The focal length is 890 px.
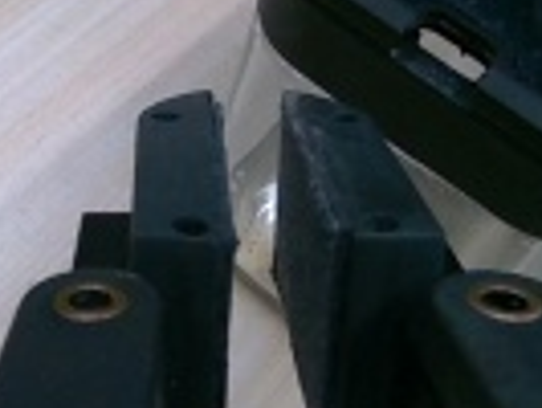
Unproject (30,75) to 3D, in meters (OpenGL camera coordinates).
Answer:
(-0.061, 0.033, -0.219)

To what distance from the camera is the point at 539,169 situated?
12.9 cm

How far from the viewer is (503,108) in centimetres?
12.8

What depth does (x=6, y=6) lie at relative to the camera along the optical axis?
23.0 cm

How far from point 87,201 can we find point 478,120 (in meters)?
0.103

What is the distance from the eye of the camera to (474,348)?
0.069 m

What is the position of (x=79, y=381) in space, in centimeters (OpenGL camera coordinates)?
(-1.3, -1.2, -6.1)

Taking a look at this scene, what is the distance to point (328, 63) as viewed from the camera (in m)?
0.140

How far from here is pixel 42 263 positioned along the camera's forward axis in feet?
0.628

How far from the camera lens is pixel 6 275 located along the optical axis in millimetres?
188

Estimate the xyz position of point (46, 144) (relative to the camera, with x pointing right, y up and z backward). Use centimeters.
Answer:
(-5.4, 1.4, -20.9)

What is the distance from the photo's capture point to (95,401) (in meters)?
0.059

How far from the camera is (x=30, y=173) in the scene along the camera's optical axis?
0.667ft
